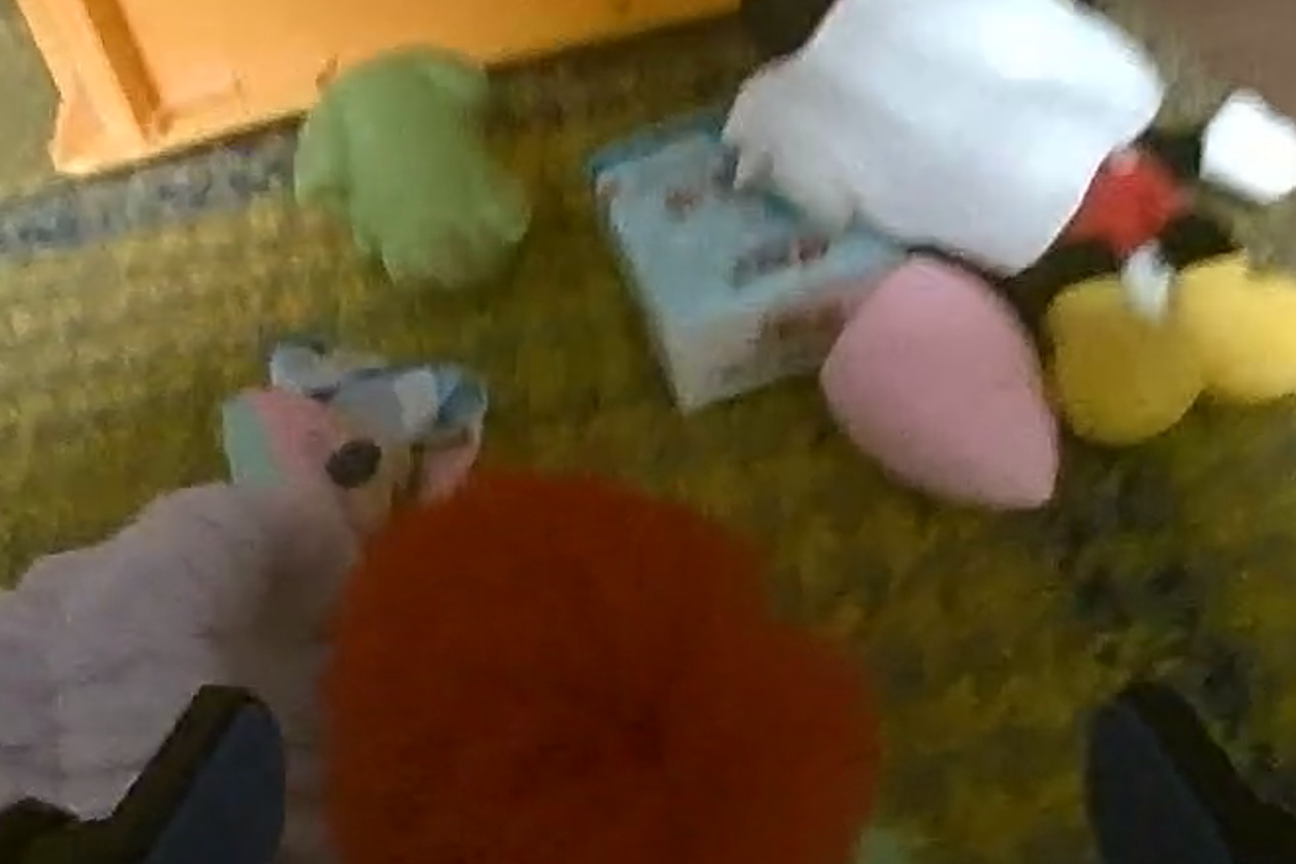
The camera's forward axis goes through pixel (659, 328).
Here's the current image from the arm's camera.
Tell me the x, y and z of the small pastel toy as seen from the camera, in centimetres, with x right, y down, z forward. -5.9, 1.2, 21.8
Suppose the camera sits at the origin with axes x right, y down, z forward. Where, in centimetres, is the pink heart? 4.9, 0.3, 21.4
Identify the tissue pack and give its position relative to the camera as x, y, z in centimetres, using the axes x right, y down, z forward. 0.9, -1.9, 24.3
